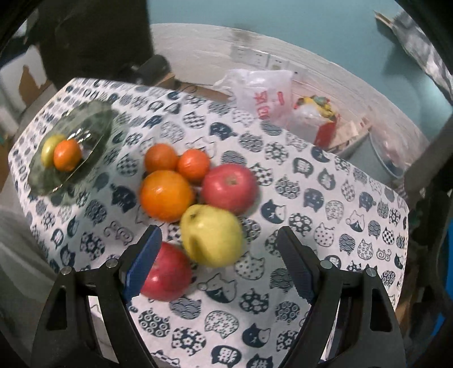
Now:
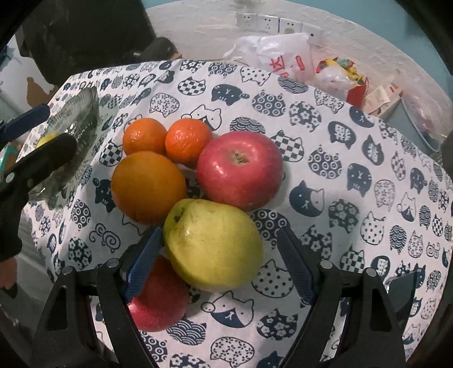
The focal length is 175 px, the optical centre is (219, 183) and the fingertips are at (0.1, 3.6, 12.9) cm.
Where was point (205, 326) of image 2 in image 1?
[201, 302]
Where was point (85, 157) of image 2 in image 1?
[96, 164]
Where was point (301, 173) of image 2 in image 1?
[269, 194]
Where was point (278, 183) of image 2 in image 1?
[253, 199]
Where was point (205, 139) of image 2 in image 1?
[207, 166]
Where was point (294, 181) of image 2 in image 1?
[264, 199]
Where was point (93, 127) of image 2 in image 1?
[107, 139]
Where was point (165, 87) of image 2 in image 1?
[173, 118]
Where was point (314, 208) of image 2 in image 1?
[278, 218]
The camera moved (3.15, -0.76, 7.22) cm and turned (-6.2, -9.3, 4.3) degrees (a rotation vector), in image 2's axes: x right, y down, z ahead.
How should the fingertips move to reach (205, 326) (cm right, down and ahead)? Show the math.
Same point in image 1: (201, 302)
Lens distortion: too large to triangulate
Estimated depth ≈ 12.5 cm
Right of the camera ≈ -1.3 cm
Down from the camera ≈ 13.7 cm
From the fingertips = (right, down, depth) − fingertips = (-1.3, 13.7, 12.5) − (0.1, 3.6, 12.9) = (-1.4, 10.1, -0.4) cm
Between the fingers? no
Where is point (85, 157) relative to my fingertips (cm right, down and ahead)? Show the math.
Same point in image 1: (96, 164)
Lens distortion: too large to triangulate
Estimated depth ≈ 21.7 cm
Right of the camera ≈ -21.3 cm
Down from the camera ≈ -4.1 cm
From the fingertips = (right, down, depth) − fingertips = (-21.3, -4.1, 21.7) − (0.1, 3.6, 12.9) = (-21.4, -7.7, 8.8) cm
Between the fingers? no
